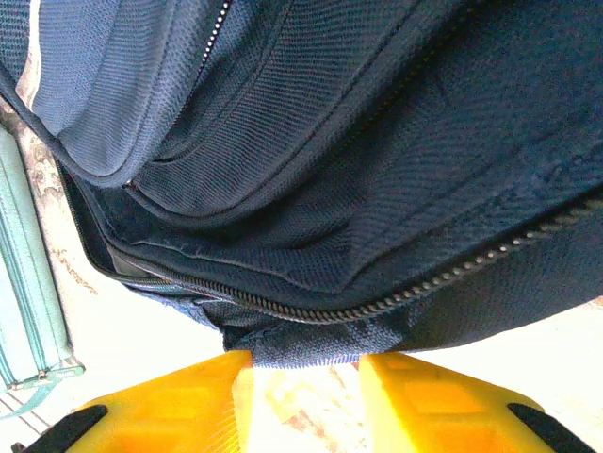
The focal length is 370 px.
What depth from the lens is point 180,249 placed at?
131mm

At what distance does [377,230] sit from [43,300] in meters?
0.341

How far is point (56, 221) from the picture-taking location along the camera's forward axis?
11.62 inches

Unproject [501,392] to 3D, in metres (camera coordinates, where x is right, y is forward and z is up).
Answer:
(0.037, 0.067, -0.030)

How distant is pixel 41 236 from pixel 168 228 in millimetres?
248

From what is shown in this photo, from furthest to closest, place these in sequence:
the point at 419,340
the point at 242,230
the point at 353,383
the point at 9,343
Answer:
the point at 9,343, the point at 353,383, the point at 242,230, the point at 419,340

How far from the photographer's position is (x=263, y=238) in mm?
117

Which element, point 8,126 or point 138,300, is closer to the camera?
point 138,300

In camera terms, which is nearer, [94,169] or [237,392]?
[237,392]

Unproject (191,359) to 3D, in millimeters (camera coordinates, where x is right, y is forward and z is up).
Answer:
(-69, 227, -82)

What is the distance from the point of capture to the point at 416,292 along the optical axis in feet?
0.252

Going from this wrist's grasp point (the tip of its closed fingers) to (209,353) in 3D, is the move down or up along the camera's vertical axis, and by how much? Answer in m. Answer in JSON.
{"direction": "down", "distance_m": 0.038}

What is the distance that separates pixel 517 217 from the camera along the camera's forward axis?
65mm

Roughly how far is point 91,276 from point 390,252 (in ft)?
0.891

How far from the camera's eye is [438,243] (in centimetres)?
7.3

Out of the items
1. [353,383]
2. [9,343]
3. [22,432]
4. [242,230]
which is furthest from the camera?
[22,432]

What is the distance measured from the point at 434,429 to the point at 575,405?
8.5cm

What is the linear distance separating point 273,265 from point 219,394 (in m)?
0.042

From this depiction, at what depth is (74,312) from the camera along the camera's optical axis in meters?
0.315

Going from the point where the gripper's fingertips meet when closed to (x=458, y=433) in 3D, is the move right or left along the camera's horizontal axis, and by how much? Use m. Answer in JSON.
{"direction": "right", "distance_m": 0.024}

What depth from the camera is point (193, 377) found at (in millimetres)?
75

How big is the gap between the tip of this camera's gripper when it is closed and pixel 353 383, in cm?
7.5

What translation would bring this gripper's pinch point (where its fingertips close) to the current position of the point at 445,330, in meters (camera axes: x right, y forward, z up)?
(0.036, 0.001, 0.009)

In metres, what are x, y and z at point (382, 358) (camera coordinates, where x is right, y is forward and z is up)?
(0.018, 0.083, -0.030)

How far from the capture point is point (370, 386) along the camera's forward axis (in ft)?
0.262

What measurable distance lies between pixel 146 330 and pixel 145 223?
0.129 m

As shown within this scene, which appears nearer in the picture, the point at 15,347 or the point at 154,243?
the point at 154,243
